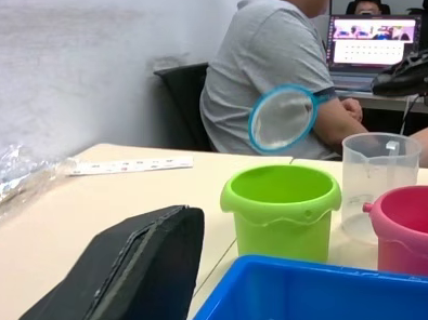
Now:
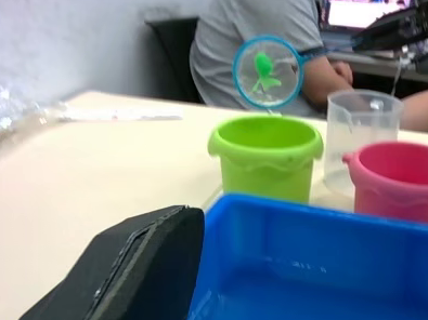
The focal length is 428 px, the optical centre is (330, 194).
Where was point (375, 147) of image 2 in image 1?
[396, 194]
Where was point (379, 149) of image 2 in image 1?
[402, 196]
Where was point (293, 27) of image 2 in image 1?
[304, 70]
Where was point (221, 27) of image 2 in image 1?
[231, 74]
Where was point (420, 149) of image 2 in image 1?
out of view
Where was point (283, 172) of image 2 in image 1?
[300, 225]
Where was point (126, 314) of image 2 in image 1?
on the gripper
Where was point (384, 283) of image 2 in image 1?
out of view
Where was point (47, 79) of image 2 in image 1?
[57, 135]
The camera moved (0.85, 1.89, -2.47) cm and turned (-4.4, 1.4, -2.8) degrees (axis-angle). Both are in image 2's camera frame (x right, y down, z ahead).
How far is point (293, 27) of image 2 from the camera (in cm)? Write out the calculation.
Match in image 1: (304, 70)
Lens distortion: small
With the camera's turn undone = (304, 70) rotated by (4.4, -1.4, 2.8) degrees = (300, 32)
Disparity in x = 300 - 293 = 7 px, too small to triangulate
Depth ≈ 99.4 cm
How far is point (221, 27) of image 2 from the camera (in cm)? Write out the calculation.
Match in image 1: (231, 74)
Lens distortion: small
With the camera's turn undone = (231, 74) rotated by (4.4, -1.4, 2.8) degrees = (224, 32)
Disparity in y = 32 - 27 = 5 px, too small to triangulate
Depth ≈ 101.6 cm
